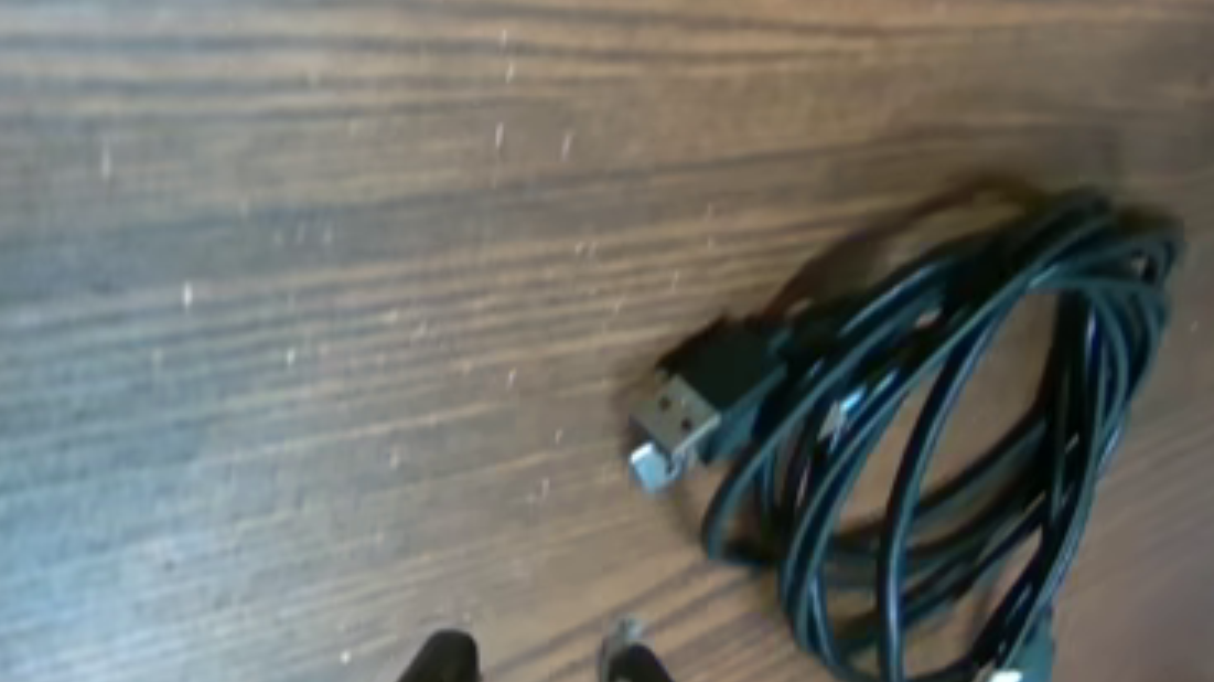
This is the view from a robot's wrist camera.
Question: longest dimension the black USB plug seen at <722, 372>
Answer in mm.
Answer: around 39 mm

